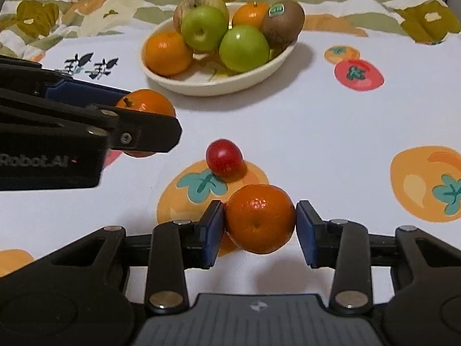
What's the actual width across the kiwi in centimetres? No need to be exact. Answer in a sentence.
My estimate is 4 cm.

